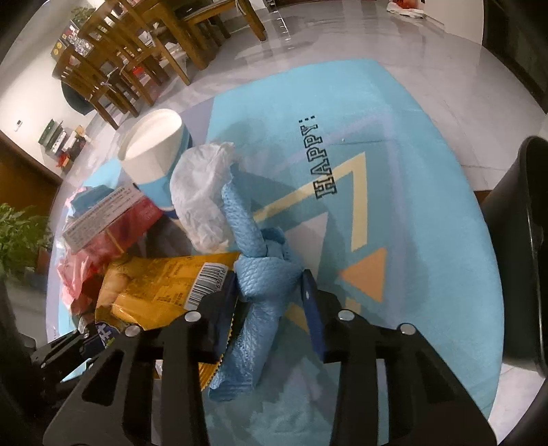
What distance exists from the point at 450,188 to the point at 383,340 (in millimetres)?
132

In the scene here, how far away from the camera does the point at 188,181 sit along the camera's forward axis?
0.388 feet

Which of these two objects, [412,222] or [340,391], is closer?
[340,391]

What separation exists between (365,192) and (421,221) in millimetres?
46

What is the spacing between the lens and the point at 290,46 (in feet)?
3.100

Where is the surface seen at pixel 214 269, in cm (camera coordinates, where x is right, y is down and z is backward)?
(-3.8, 2.9, -13.2)

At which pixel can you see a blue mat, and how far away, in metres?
(394, 172), 0.138 metres

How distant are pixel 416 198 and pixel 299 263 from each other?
9.8 cm

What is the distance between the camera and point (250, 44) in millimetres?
1144

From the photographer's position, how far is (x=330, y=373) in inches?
4.25

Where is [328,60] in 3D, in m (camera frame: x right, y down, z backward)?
(0.272, -0.787, -0.760)

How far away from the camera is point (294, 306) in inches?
5.19

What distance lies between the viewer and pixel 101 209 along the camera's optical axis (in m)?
0.159

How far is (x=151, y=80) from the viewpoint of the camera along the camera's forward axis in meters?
1.369

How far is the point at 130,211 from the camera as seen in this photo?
0.558 ft

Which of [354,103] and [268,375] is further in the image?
[354,103]

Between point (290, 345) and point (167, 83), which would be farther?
point (167, 83)

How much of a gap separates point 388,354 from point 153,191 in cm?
17.4
